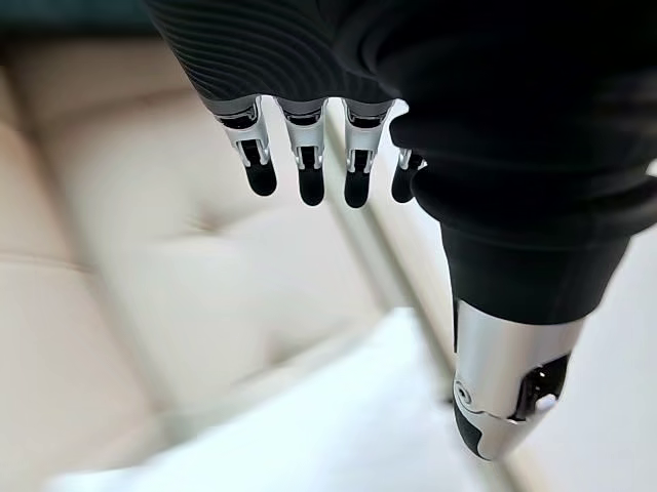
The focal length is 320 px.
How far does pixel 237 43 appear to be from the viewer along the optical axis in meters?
0.068

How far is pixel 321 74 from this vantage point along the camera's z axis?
0.076 meters

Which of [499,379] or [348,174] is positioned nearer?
[499,379]

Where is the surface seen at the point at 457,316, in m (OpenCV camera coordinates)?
(0.027, 0.011, 0.070)

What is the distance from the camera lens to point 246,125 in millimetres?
131

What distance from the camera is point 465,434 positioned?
0.084 m

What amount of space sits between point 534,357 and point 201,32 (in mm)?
93

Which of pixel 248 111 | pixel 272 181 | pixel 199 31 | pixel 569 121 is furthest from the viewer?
pixel 272 181

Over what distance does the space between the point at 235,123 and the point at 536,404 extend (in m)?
0.132

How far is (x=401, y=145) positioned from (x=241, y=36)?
4.0cm

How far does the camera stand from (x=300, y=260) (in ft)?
1.493

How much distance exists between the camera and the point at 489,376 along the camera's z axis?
6.8cm

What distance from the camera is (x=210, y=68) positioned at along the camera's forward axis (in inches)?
3.04

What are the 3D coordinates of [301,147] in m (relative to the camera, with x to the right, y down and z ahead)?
(-0.016, -0.057, 0.155)

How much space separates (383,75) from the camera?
0.055 meters

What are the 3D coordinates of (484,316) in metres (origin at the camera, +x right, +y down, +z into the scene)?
(0.029, 0.010, 0.062)

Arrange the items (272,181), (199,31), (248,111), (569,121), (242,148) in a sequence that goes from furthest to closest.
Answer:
(272,181) > (242,148) > (248,111) > (199,31) > (569,121)

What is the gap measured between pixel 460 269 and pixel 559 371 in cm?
2.9

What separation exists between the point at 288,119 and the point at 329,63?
71 millimetres

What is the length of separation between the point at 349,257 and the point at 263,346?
181 millimetres

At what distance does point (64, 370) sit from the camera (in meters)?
0.338
